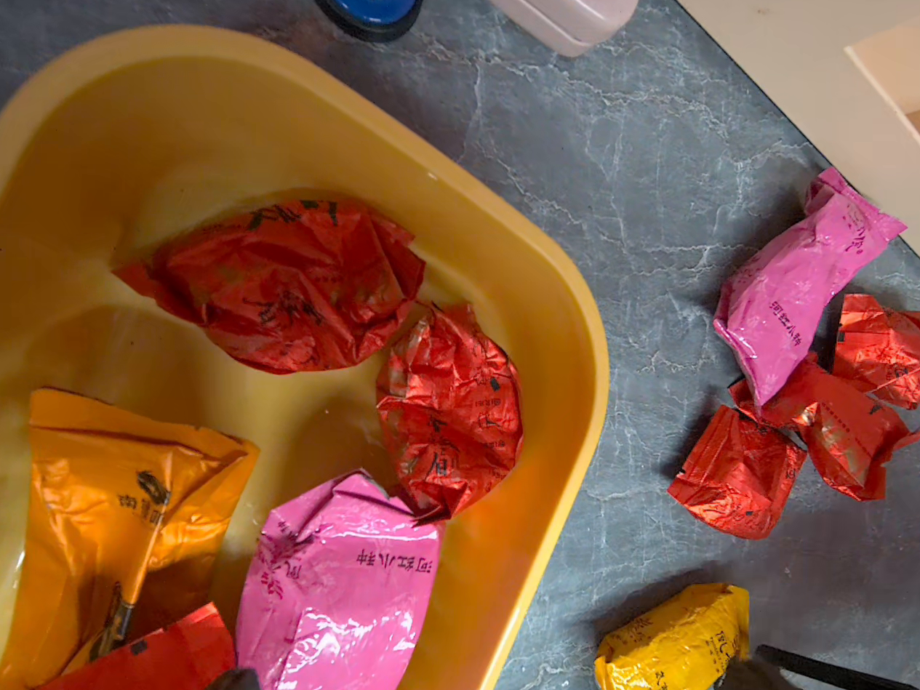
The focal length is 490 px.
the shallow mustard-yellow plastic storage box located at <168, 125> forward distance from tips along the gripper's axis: 3.3 in.
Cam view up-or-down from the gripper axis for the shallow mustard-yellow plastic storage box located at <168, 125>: Up.
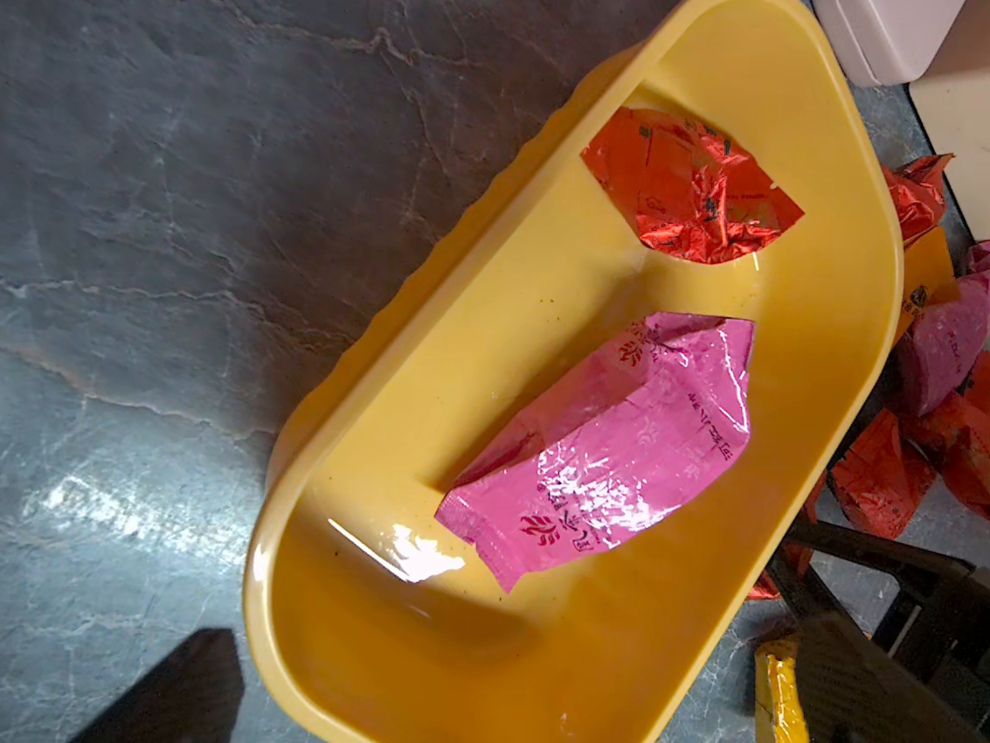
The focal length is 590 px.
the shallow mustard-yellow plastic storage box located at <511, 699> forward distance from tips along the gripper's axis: 2.9 in.
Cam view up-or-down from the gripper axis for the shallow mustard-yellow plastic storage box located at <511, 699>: Down.
